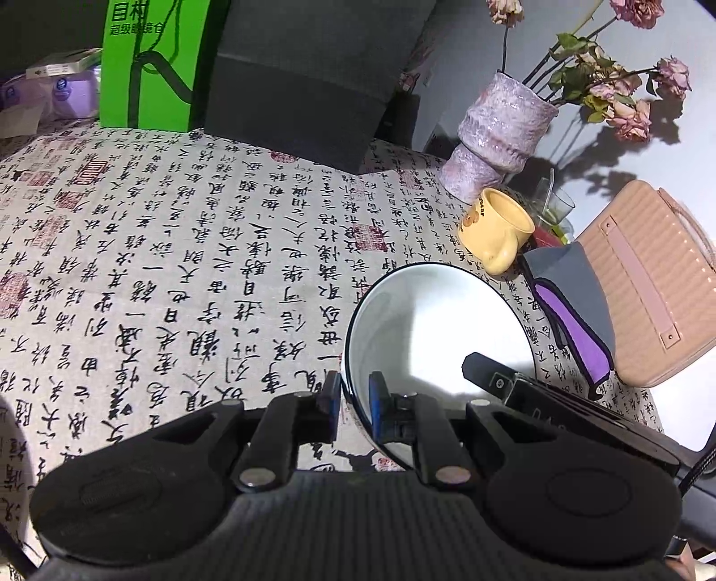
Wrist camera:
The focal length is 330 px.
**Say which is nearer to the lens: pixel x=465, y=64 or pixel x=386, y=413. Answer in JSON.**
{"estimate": "pixel x=386, y=413"}

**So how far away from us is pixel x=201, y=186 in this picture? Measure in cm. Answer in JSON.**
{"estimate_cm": 36.7}

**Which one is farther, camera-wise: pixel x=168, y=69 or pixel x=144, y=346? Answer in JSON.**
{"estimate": "pixel x=168, y=69"}

